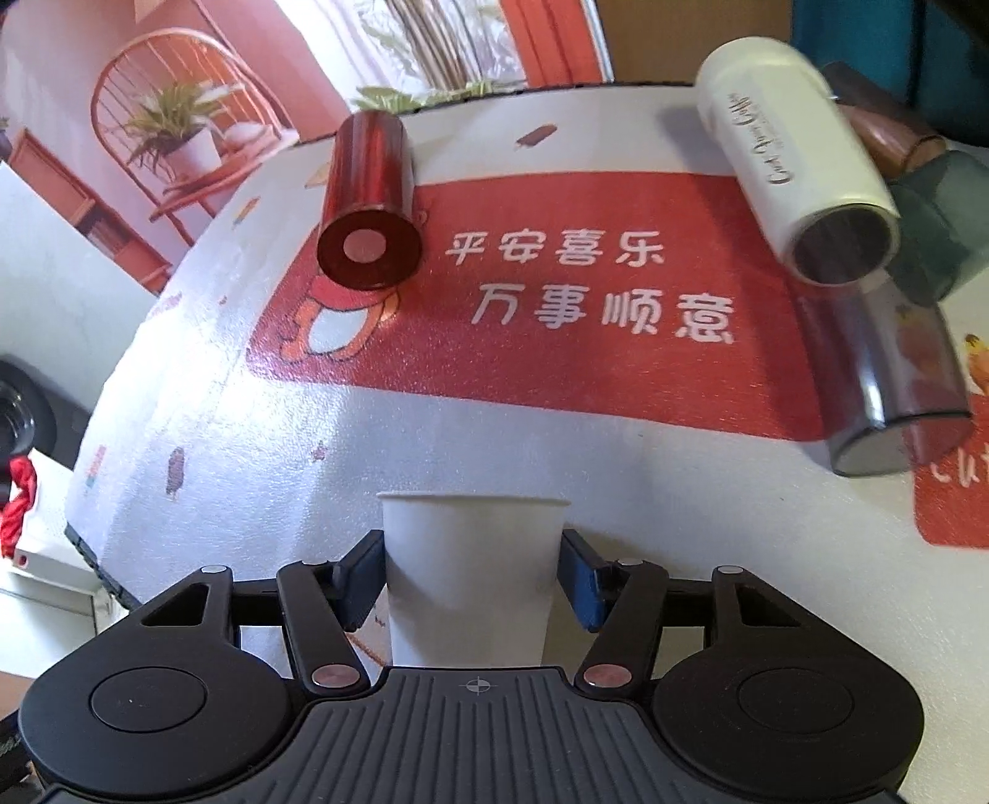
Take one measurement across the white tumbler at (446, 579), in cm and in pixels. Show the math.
Real size ≈ 4.7 cm
Edge pixels: (387, 578), (553, 583)
Size in the image = √((553 - 387)² + (583 - 578)²) = 166 px
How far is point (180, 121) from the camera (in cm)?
55.4
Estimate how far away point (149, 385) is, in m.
0.348
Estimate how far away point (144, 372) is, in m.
0.365
